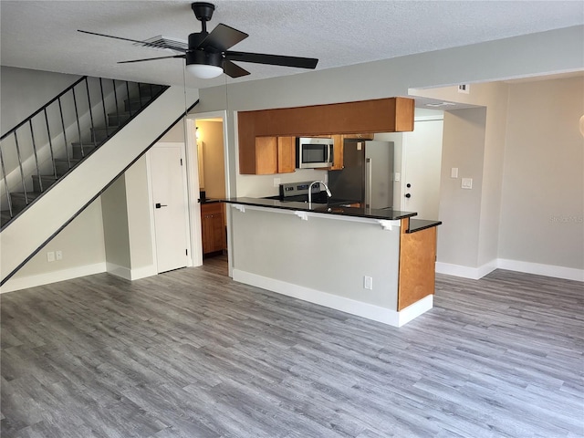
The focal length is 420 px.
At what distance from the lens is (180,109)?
545 cm

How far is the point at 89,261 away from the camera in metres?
5.79

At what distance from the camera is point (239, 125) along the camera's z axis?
17.3 ft

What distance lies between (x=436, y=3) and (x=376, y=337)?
2650mm

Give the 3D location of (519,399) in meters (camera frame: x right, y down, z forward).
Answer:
(1.52, 1.21, 2.78)

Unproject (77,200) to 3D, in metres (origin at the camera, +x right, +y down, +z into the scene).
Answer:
(-2.21, -0.19, 4.28)

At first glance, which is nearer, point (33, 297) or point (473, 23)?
point (473, 23)

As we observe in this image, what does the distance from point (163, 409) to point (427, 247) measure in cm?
284

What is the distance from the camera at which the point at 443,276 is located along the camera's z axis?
5398 mm

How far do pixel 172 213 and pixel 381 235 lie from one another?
10.4 feet

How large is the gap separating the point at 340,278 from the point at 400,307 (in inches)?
27.1

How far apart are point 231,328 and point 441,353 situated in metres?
1.88

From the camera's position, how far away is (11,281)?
513cm

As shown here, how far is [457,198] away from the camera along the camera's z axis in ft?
17.7

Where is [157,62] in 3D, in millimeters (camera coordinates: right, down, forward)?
(-1258, -1463, 3883)

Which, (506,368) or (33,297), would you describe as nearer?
(506,368)

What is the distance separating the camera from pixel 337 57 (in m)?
3.71

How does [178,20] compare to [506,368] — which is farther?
[506,368]

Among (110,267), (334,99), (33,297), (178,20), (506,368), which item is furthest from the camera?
(110,267)

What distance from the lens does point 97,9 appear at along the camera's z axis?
2.46 metres

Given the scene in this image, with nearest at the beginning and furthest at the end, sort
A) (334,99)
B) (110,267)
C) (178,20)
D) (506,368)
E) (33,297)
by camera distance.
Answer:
(178,20) < (506,368) < (334,99) < (33,297) < (110,267)

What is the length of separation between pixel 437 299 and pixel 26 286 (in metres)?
5.03

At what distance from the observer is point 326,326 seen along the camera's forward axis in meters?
3.96
